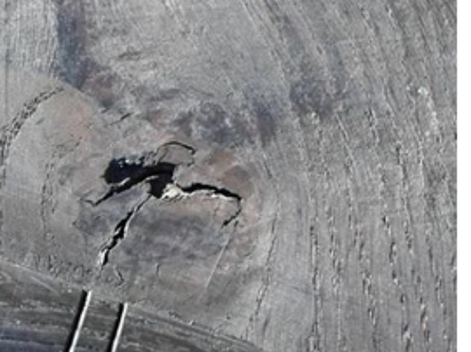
The distance of the spot at (445, 61) from the crack in wood at (156, 189) is about 8 cm.
The distance of the spot at (379, 208) from the spot at (201, 148) is about 5 cm.
The camera sees the spot at (201, 148) at a depth of 48 cm.
As far as I can tell, the crack in wood at (156, 189) is 47 cm from the camera.
The distance between the camera and the spot at (424, 225) comes out to 49 cm.
